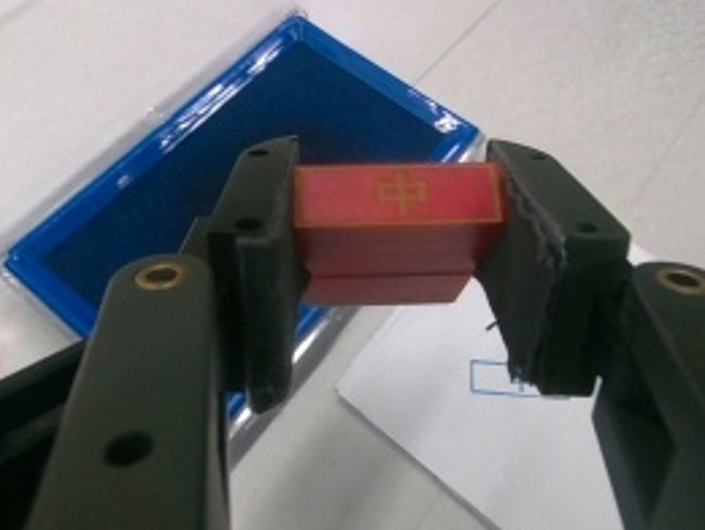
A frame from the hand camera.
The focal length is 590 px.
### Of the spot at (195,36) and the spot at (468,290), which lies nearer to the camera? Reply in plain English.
Out of the spot at (195,36) and the spot at (468,290), closest to the camera is the spot at (468,290).

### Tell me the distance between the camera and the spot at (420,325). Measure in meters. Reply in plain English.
Seen from the camera, the spot at (420,325) lies at a depth of 0.184 m.

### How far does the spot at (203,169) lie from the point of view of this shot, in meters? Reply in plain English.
The picture puts the spot at (203,169) at a depth of 0.187 m.

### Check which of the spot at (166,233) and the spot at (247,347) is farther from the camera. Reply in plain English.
Of the spot at (166,233) and the spot at (247,347), the more remote from the camera is the spot at (166,233).

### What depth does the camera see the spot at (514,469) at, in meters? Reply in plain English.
The spot at (514,469) sits 0.168 m from the camera.

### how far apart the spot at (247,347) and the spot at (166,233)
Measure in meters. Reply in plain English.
A straight line from the spot at (247,347) to the spot at (166,233) would be 0.102 m long.

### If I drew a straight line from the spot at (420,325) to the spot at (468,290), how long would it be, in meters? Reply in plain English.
The segment joining the spot at (420,325) and the spot at (468,290) has a length of 0.020 m.

